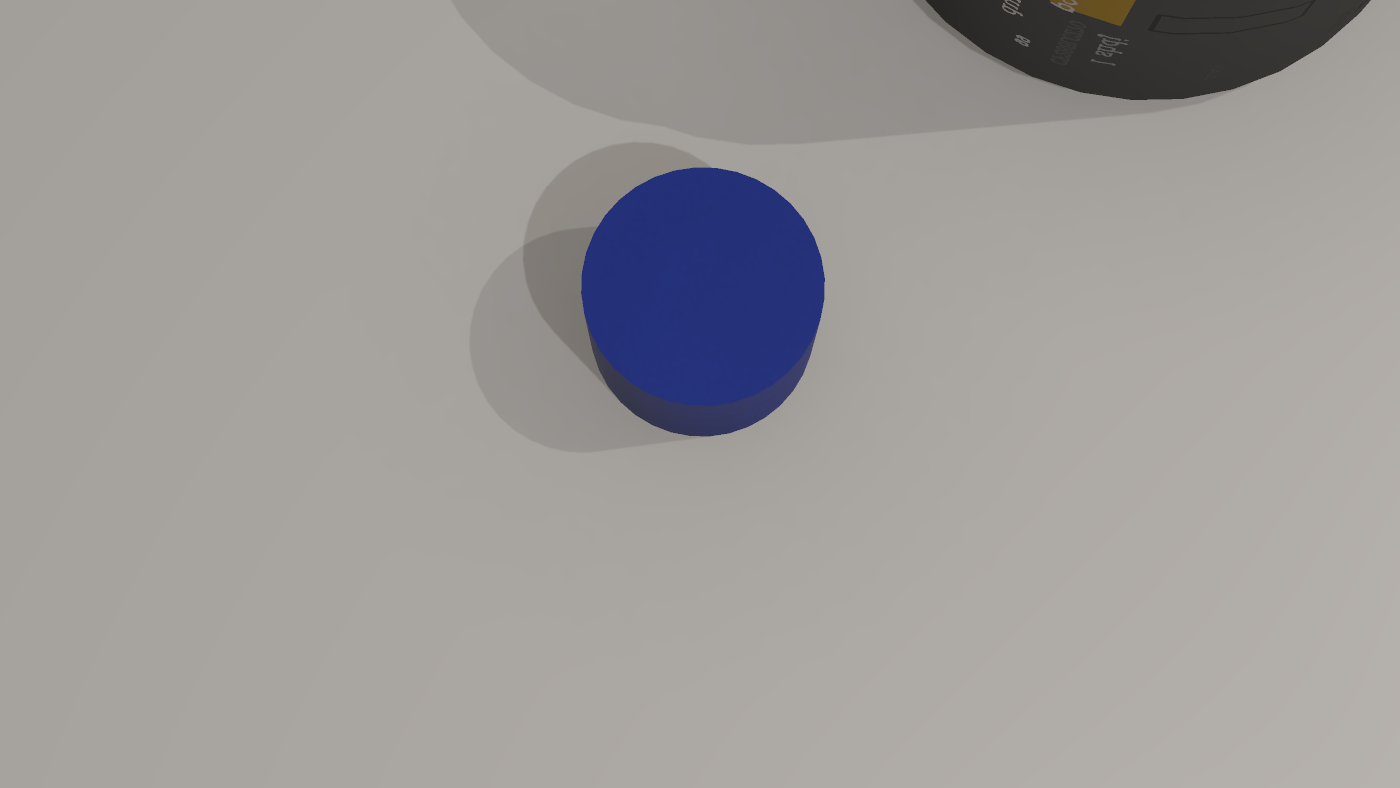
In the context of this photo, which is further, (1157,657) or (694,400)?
(1157,657)

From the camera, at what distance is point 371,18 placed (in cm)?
35.0

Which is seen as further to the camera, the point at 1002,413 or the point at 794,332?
the point at 1002,413

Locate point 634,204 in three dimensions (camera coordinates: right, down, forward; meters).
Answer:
(-0.009, -0.026, 0.317)

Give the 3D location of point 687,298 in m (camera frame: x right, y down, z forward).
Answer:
(-0.002, -0.013, 0.315)

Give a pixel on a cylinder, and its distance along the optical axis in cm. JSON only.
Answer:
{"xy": [702, 300], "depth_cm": 31.5}

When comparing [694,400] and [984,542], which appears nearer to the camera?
[694,400]

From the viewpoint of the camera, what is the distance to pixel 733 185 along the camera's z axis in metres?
0.317

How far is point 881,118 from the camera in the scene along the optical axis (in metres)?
0.348

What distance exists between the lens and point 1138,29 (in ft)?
1.025

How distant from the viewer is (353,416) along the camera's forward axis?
0.340 metres

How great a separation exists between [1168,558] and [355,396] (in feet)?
0.394

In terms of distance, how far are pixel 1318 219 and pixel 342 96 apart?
146 mm

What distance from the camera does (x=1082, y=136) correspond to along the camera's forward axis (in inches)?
13.68

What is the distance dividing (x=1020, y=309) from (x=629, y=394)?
61 mm

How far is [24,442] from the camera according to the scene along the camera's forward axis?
0.339 m

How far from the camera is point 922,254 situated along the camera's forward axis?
34.4cm

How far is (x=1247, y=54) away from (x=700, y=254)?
82 mm
